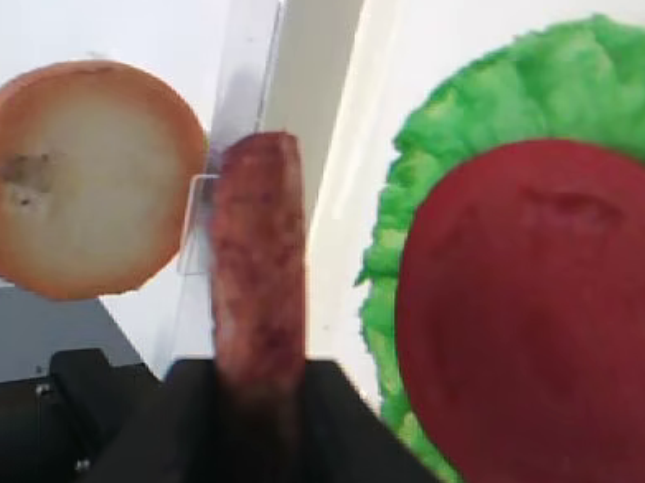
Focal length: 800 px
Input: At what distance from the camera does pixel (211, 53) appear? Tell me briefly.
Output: The z-distance from the camera to pixel (211, 53) is 32.8 cm.
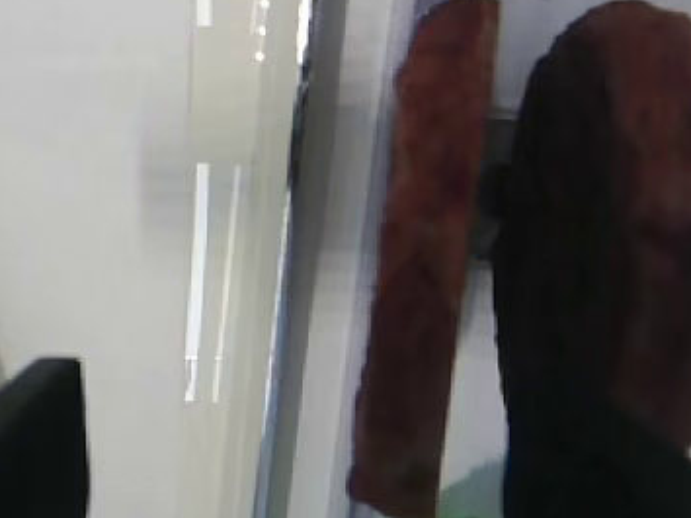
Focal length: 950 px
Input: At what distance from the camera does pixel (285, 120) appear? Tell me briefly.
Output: The z-distance from the camera to pixel (285, 120) is 21.4 cm.
